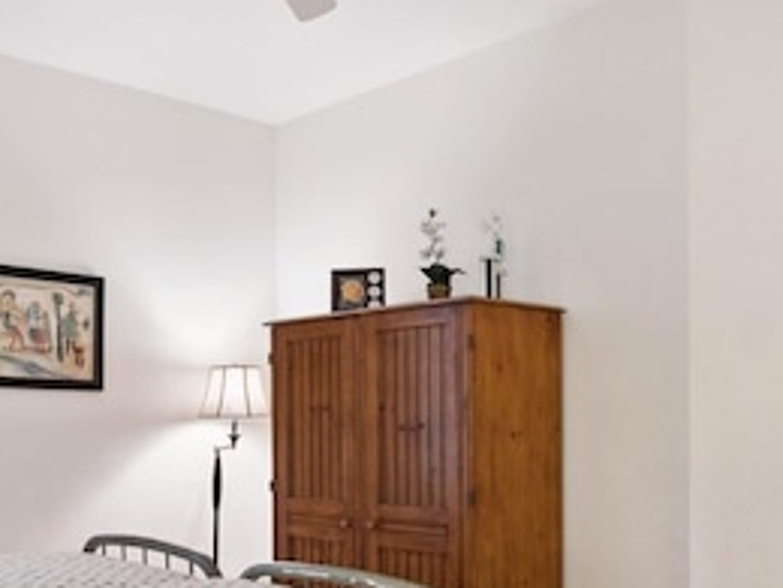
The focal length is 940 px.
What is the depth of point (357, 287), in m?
4.496
